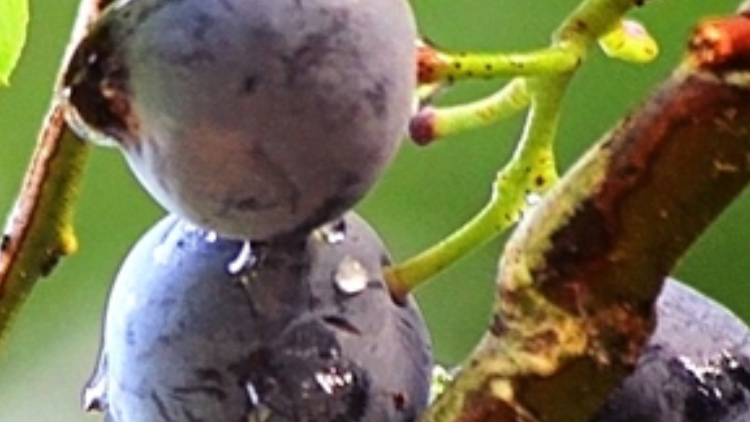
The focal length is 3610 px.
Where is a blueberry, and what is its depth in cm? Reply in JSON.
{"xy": [253, 76], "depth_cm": 14.8}
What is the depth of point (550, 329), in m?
0.150
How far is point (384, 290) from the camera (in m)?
0.163
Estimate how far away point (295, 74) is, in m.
0.149
